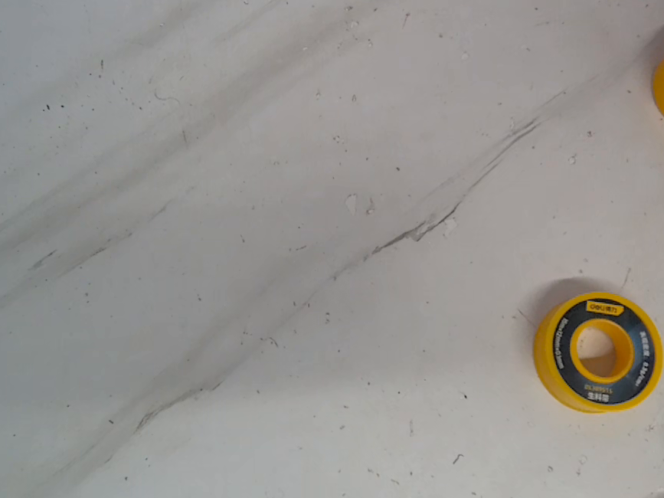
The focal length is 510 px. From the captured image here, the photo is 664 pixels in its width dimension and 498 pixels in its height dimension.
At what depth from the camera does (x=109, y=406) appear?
277 mm

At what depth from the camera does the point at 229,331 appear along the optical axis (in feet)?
0.924

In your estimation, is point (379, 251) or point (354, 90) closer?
point (379, 251)

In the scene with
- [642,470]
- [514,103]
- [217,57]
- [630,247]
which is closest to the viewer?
[642,470]

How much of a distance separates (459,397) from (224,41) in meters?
0.241

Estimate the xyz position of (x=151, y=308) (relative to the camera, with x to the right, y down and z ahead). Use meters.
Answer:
(-0.101, 0.032, 0.289)

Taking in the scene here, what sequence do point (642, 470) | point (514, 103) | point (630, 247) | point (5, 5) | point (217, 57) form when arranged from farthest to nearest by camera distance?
point (5, 5), point (217, 57), point (514, 103), point (630, 247), point (642, 470)

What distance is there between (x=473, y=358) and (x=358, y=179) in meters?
0.113

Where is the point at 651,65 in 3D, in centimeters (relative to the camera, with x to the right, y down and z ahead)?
(18.2, -9.7, 30.0)

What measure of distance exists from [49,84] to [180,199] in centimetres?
11.5

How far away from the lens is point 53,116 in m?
0.326

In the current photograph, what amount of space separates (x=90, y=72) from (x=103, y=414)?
0.196 m

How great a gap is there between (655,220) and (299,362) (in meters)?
0.204

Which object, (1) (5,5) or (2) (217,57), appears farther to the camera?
(1) (5,5)

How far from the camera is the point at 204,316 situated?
285 millimetres

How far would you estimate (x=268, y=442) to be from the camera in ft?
0.867

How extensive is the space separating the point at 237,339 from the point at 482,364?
0.131 meters

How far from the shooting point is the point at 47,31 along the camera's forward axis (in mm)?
342

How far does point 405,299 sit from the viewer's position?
10.93 inches

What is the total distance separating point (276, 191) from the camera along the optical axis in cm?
30.0

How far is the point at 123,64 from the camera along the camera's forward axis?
0.331 metres

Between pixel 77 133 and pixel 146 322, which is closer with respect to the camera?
pixel 146 322

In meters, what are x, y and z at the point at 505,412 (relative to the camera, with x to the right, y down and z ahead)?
(0.089, 0.079, 0.257)
